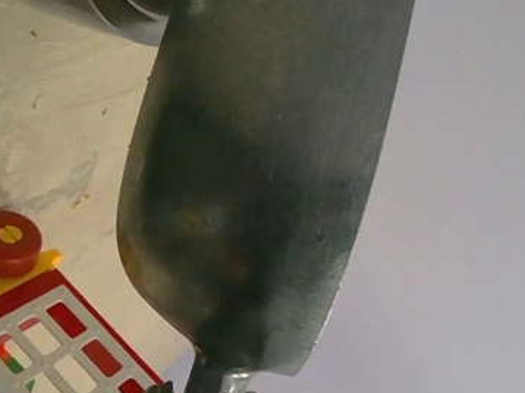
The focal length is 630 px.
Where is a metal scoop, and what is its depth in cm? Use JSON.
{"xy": [277, 63], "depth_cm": 9.7}
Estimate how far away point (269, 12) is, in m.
0.097
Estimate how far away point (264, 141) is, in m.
0.098
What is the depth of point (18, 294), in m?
0.257
